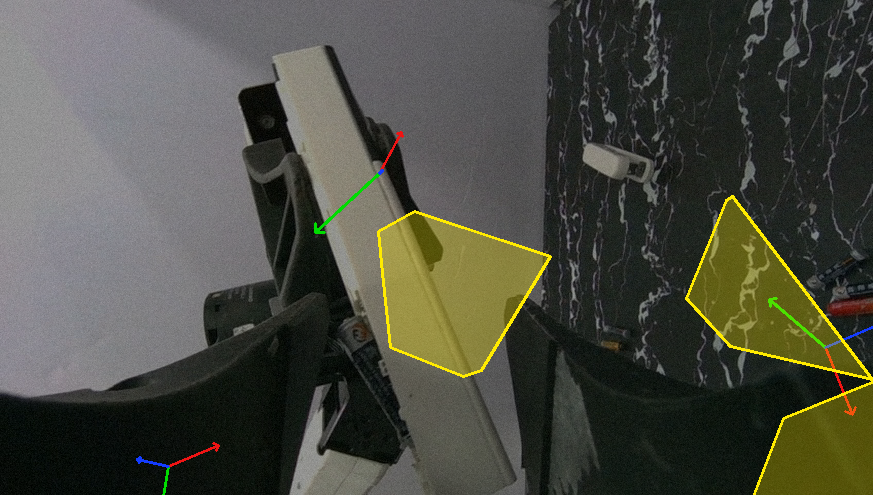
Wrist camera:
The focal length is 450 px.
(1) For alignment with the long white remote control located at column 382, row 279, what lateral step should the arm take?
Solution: 0.3 in left
